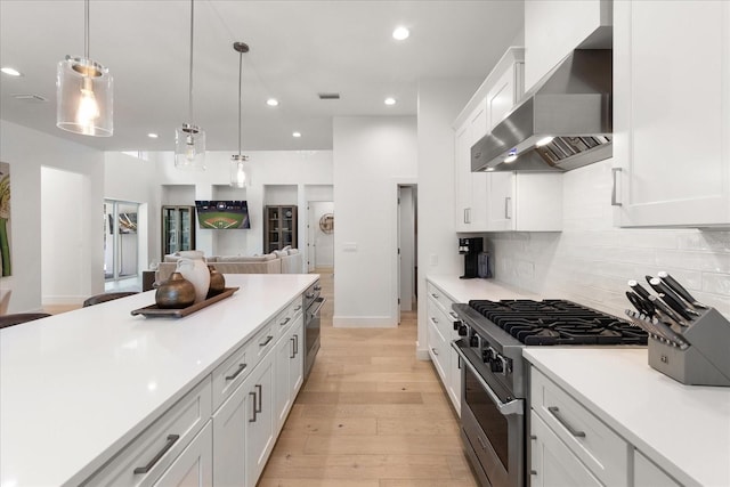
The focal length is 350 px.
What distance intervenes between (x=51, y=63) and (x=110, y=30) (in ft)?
3.71

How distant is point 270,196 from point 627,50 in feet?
35.5

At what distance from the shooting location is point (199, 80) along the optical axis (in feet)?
12.6

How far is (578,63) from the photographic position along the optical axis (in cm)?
139

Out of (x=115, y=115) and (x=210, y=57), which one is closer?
(x=210, y=57)

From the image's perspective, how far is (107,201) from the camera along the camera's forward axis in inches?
346

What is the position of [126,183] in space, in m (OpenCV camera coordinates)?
(-6.24, -1.58, 9.21)

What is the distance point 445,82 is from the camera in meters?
3.79

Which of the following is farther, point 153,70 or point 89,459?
point 153,70

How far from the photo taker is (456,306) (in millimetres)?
2088

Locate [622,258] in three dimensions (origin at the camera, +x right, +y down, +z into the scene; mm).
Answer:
(1232, 71, 1690)

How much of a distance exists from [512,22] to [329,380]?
3.38 metres

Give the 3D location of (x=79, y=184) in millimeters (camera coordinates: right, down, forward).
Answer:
(-5674, -1178, 7008)

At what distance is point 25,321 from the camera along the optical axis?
193 cm

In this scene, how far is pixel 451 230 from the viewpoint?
12.1 ft

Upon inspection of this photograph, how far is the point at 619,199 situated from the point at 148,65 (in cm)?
417

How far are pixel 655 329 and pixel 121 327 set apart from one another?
1.98 m

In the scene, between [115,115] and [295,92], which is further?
[115,115]

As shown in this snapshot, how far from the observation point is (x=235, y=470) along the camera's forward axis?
1390 mm

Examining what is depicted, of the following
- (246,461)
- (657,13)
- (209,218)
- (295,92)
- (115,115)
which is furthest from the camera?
(209,218)

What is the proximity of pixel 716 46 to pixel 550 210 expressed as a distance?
1.46m

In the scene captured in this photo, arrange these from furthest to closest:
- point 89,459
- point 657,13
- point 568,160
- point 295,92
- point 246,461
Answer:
1. point 295,92
2. point 568,160
3. point 246,461
4. point 657,13
5. point 89,459

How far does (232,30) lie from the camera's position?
9.59ft
